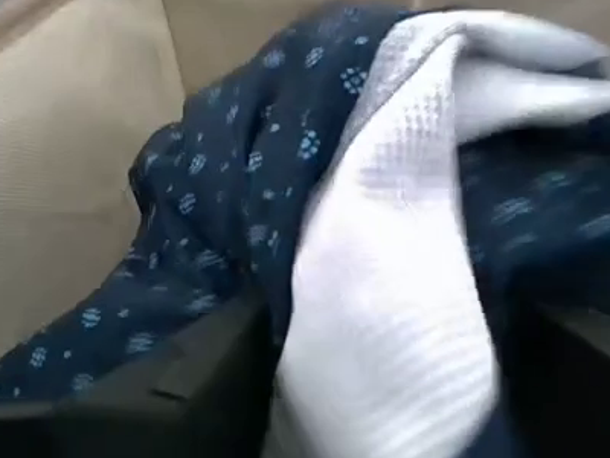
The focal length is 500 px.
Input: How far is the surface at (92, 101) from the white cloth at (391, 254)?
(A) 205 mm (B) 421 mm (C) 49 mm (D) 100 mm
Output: A
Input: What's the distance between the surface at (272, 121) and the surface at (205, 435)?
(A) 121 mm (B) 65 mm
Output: B
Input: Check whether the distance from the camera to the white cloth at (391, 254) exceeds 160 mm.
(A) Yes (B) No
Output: B
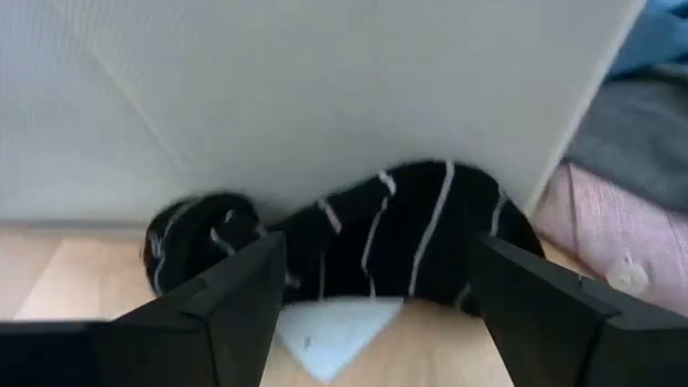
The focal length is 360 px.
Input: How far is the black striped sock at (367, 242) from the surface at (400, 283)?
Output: 22 mm
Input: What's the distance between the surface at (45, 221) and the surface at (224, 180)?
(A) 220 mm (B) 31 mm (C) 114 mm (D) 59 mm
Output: C
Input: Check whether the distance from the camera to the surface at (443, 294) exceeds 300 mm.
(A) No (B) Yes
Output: A
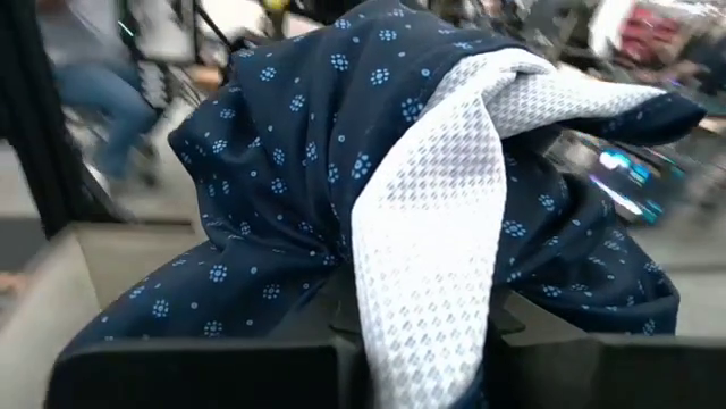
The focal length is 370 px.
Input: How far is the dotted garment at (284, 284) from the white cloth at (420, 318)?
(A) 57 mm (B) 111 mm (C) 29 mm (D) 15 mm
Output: A
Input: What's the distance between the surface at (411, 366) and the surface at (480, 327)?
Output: 14 mm
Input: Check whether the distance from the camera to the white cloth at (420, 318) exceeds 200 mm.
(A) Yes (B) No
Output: B
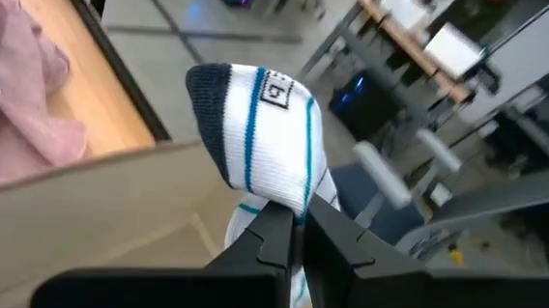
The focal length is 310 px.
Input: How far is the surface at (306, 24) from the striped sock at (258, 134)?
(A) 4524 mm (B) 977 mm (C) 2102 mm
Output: A
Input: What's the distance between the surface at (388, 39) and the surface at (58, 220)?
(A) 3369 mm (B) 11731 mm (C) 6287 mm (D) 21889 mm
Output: A
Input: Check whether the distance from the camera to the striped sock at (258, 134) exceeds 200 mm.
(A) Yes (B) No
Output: B
